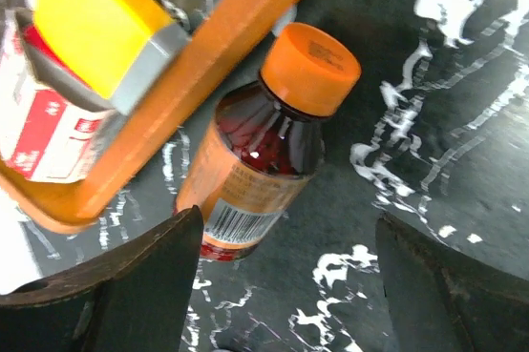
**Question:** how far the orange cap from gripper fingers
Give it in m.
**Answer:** 0.06 m.

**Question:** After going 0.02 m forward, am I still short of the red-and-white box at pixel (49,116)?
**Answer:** Yes.

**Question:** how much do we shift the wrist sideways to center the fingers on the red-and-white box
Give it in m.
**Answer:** 0.10 m left.

